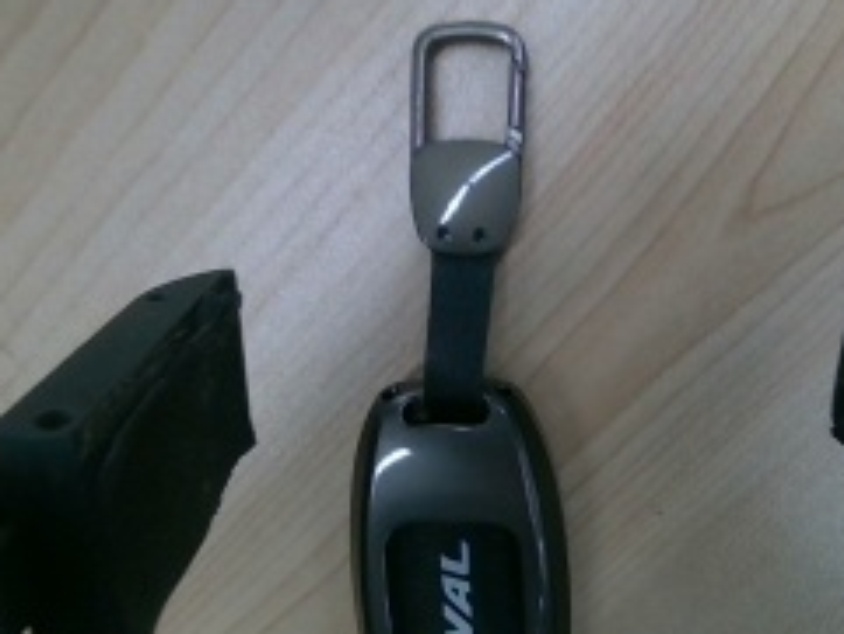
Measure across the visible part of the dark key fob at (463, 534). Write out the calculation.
Physical size ≈ 3.8 cm
Edges: (355, 534), (562, 534)
Size in pixels = 562 − 355 = 207 px
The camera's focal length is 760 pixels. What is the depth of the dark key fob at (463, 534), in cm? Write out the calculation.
Depth = focal length × physical size / size in pixels = 760 × 3.8 / 207 = 14.0 cm
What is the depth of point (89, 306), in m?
0.160
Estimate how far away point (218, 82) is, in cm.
15.1
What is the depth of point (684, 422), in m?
0.150
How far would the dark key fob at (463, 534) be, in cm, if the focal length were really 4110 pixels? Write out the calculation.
Depth = focal length × physical size / size in pixels = 4110 × 3.8 / 207 = 75.4 cm
